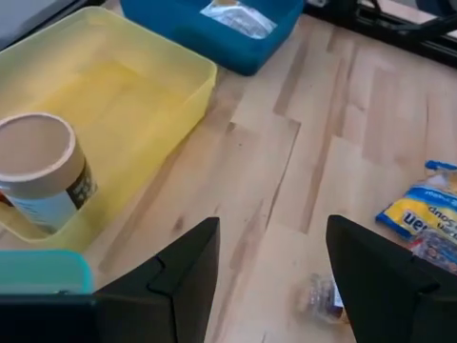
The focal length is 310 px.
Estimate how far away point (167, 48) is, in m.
0.372
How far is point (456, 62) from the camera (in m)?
0.560
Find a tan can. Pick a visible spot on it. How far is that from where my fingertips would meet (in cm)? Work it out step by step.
Where the fingertips would meet: pixel (274, 228), depth ~ 11.0 cm
Tan can: pixel (30, 161), depth ~ 19.8 cm
Forward = object depth - fingertip depth = 19.8 - 11.0 = 8.8 cm
Right of the fingertips ~ -15.0 cm
Down from the fingertips ~ -2.7 cm
Distance = sqrt(forward**2 + right**2 + down**2) = sqrt(8.8**2 + (-15.0)**2 + (-2.7)**2) = 17.6 cm
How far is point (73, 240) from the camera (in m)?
0.247
